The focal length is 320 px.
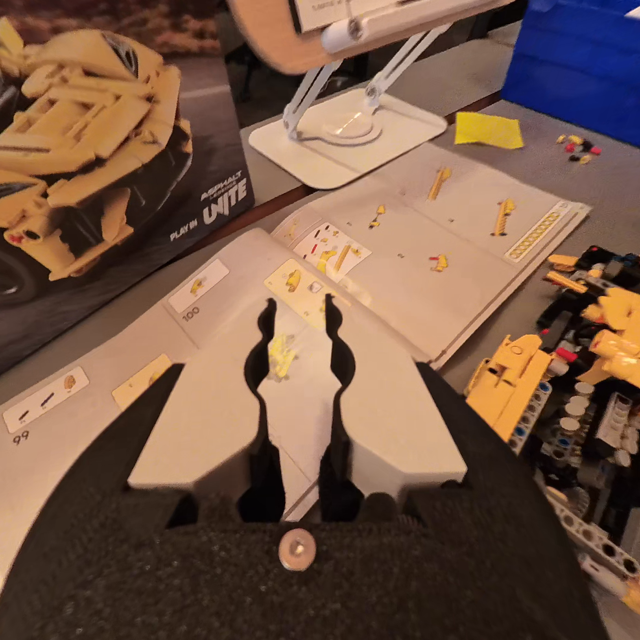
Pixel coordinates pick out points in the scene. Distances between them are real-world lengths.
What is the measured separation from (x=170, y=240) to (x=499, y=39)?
712 mm

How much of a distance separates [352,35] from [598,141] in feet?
1.168

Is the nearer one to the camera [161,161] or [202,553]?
[202,553]

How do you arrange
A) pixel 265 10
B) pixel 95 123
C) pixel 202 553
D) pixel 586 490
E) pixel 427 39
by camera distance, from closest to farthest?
pixel 202 553 → pixel 586 490 → pixel 95 123 → pixel 265 10 → pixel 427 39

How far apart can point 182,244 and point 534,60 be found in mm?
491

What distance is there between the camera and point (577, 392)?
0.185m

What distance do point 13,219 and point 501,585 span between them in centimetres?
27.6

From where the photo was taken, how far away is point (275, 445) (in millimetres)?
192

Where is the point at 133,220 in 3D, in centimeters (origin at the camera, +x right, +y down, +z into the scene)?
(-14.8, -7.7, 24.4)

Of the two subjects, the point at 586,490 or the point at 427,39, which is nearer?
the point at 586,490

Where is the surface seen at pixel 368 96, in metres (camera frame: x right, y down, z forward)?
(0.063, -0.304, 0.448)

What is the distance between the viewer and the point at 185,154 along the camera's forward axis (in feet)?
0.825

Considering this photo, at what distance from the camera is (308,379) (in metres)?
0.209

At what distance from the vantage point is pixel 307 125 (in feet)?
1.392

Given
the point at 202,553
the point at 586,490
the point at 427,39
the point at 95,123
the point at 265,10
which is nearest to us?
the point at 202,553

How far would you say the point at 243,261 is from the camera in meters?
0.265

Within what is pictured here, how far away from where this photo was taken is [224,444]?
0.068 m

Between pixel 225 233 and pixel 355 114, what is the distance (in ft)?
0.838

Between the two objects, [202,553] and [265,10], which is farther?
[265,10]

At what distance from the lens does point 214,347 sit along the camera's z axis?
0.099 m

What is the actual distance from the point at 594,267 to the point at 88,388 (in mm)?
387

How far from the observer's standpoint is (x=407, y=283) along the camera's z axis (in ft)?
0.869

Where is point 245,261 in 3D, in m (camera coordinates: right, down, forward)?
(-0.065, -0.048, 0.265)
